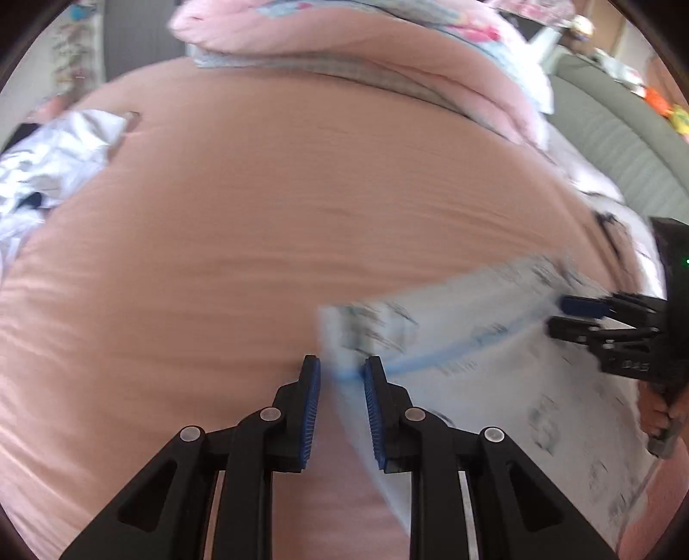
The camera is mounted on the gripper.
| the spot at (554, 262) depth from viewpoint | 8.7 in. |
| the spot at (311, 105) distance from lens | 12.2 in. |
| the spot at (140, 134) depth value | 8.8 in. |
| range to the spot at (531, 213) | 10.8 in. |
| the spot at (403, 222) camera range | 7.8 in. |
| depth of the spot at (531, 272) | 8.0 in. |
